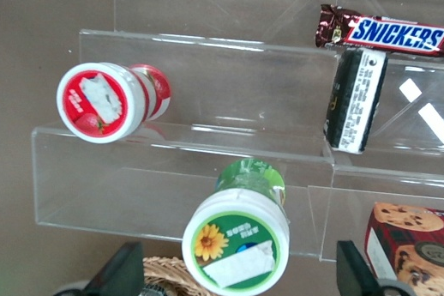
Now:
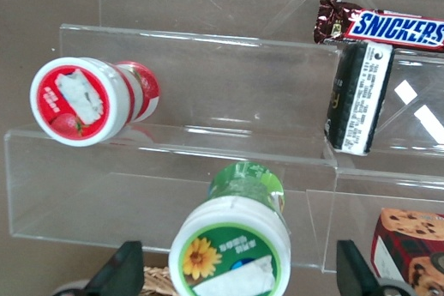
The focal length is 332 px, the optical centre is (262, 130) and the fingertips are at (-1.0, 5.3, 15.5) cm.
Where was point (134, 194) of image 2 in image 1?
[148, 187]
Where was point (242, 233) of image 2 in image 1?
[246, 221]
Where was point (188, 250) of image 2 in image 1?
[199, 235]
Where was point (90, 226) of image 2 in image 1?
[108, 216]
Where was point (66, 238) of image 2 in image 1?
[86, 226]
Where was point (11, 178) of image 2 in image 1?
[37, 171]
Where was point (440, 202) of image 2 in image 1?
[431, 198]
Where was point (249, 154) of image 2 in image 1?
[253, 152]
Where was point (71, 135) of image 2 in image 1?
[93, 133]
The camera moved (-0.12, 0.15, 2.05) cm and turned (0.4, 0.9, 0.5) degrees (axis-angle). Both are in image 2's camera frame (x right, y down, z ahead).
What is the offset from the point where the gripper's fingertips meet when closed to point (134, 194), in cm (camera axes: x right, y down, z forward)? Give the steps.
In image 1: (148, 187)
Lens distortion: small
Corrected for the turn = (148, 187) rotated by (-0.4, -0.9, -0.5) degrees = (143, 191)
Disparity in x = 143 - 134 = 9 px, too small to triangulate
Depth by eye ≈ 23.3 cm
Right of the camera = (x - centre x) · depth / focal length = (134 - 262) · 23.3 / 332 = -9.0 cm
Down from the camera = (y - centre y) · depth / focal length = (194 - 130) · 23.3 / 332 = 4.5 cm
Offset = (right, down, depth) - fingertips = (-9.0, 4.5, 23.3) - (-1.0, 5.3, 15.5) = (-8.0, -0.8, 7.8) cm
Between the fingers? no
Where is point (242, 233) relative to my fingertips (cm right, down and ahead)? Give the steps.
In image 1: (246, 221)
Lens distortion: small
Corrected for the turn = (246, 221) rotated by (-0.4, -0.9, -0.5) degrees = (242, 224)
Disparity in y = 224 - 233 = -9 px, too small to triangulate
Depth by eye ≈ 14.3 cm
Right of the camera = (x - centre x) · depth / focal length = (242 - 262) · 14.3 / 332 = -0.9 cm
Down from the camera = (y - centre y) · depth / focal length = (233 - 130) · 14.3 / 332 = 4.4 cm
Offset = (right, down, depth) - fingertips = (-0.9, 4.4, 14.3) - (-1.0, 5.3, 15.5) = (0.1, -0.9, -1.2) cm
Between the fingers? maybe
